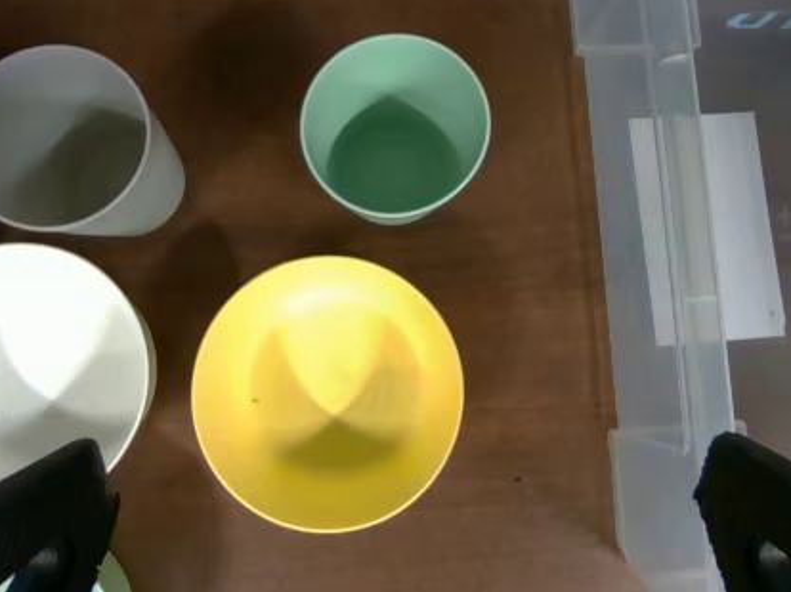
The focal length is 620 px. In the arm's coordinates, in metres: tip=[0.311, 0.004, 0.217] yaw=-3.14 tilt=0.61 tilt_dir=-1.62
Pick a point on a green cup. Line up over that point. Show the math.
Green cup: at (396, 115)
Spot straight below the gripper: (394, 384)
Offset right in the image ≈ -0.002 m
Offset up in the image ≈ 0.138 m
Image right, in the arm's axes = (cos(yaw), sin(yaw)) = (cos(-3.14), sin(-3.14)) = (-1.000, -0.002)
Image up, in the arm's axes = (-sin(yaw), cos(yaw)) = (0.002, -1.000)
Move = offset right * image right + offset up * image up = -0.002 * (-1.000, -0.002) + 0.138 * (0.002, -1.000) = (0.002, -0.138) m
Goal = tip + move = (0.311, 0.004) + (0.002, -0.138) = (0.313, -0.134) m
Length of the move = sqrt(0.002^2 + (-0.138)^2) = 0.138 m
Lined up already (within 0.02 m)? 0.138 >= 0.02, so no
